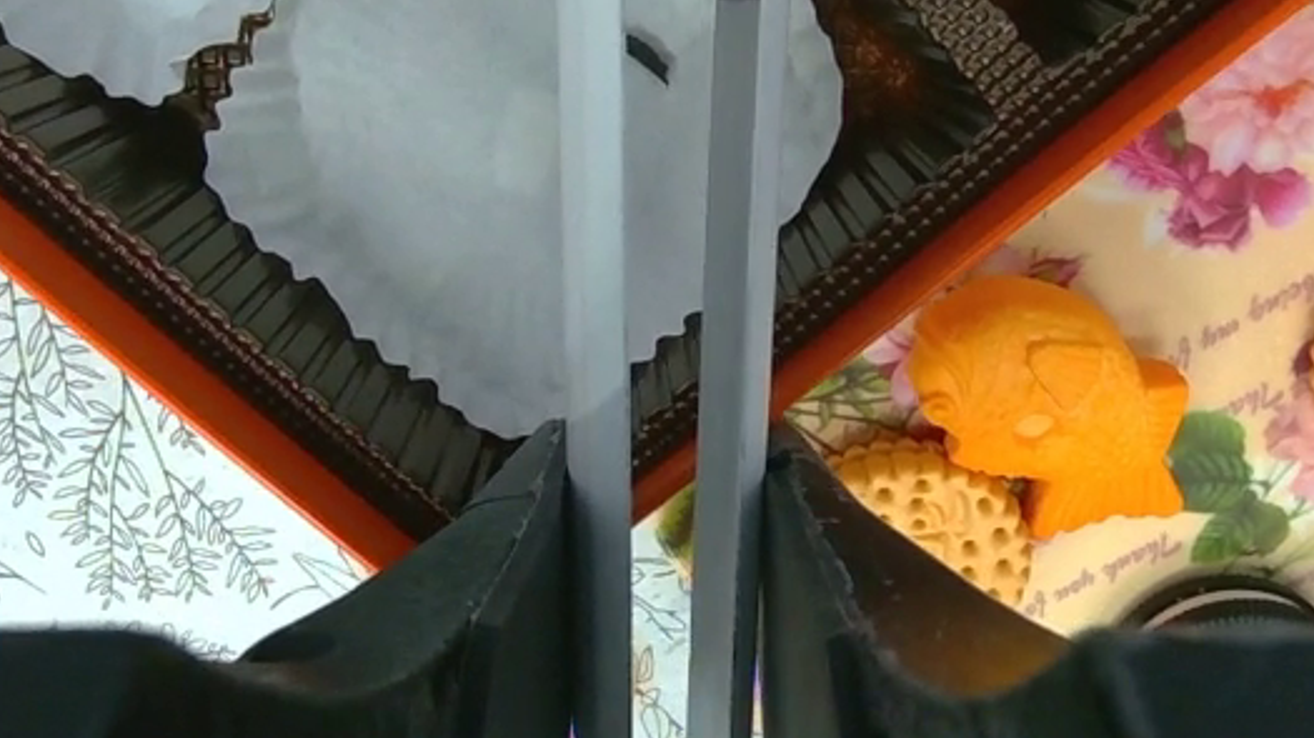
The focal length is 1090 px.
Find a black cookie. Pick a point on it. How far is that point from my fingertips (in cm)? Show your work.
Where the fingertips would meet: pixel (667, 436), depth: about 14.9 cm
Black cookie: pixel (1212, 601), depth: about 20.5 cm
Ahead = object depth - fingertip depth = 20.5 - 14.9 = 5.6 cm
Right of the fingertips: about 10.4 cm
Down from the fingertips: about 3.9 cm
Distance = sqrt(ahead^2 + right^2 + down^2) = sqrt(5.6^2 + 10.4^2 + 3.9^2) = 12.4 cm
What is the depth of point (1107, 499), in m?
0.196
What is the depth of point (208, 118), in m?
0.165
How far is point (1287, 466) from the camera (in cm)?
20.4
